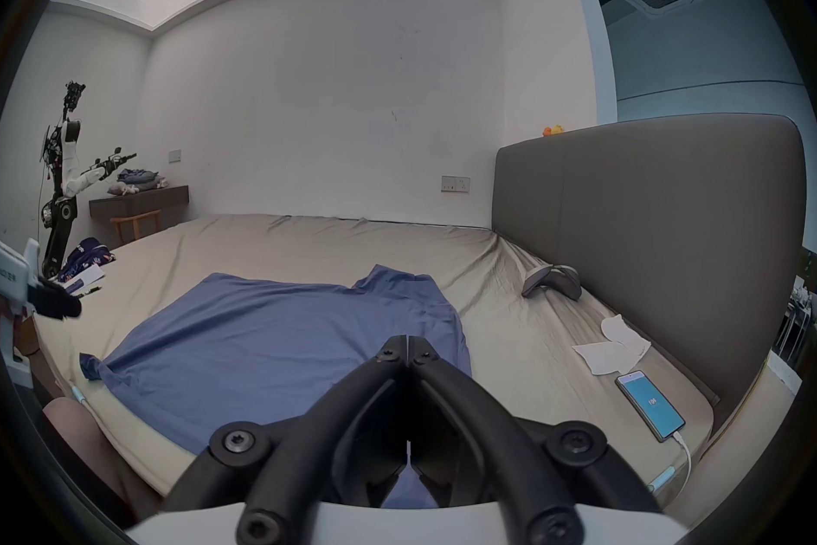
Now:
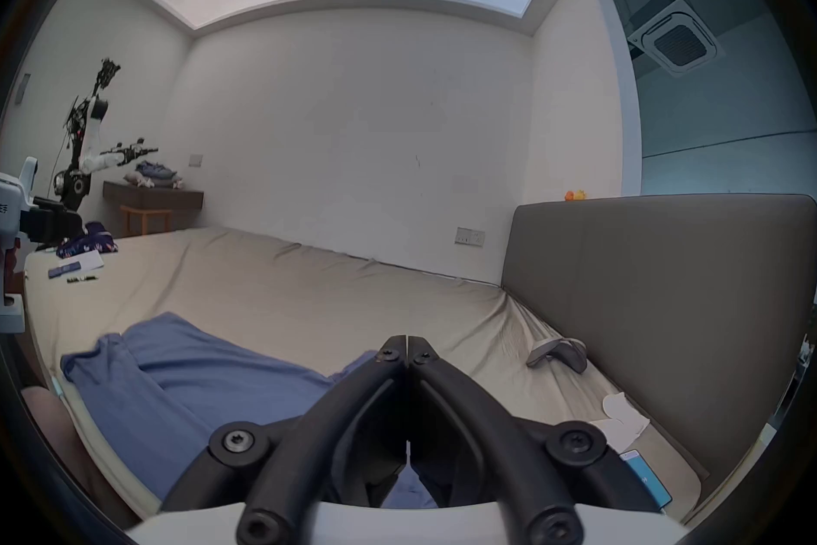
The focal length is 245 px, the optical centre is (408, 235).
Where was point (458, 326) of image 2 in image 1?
[451, 266]
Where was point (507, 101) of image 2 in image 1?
[477, 48]
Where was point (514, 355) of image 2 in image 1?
[508, 287]
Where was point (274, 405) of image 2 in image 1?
[281, 358]
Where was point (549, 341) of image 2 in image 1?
[540, 269]
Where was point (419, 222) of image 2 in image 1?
[404, 176]
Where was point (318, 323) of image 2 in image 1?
[316, 280]
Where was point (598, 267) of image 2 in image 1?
[581, 196]
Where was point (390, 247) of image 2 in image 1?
[378, 204]
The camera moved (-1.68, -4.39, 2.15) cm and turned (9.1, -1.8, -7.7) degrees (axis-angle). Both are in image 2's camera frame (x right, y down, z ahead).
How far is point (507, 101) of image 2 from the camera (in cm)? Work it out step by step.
Same point in image 1: (477, 48)
Lens distortion: too large to triangulate
Estimated depth ≈ 135.7 cm
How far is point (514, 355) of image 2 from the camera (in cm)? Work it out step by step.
Same point in image 1: (508, 287)
Lens distortion: too large to triangulate
Estimated depth ≈ 58.3 cm
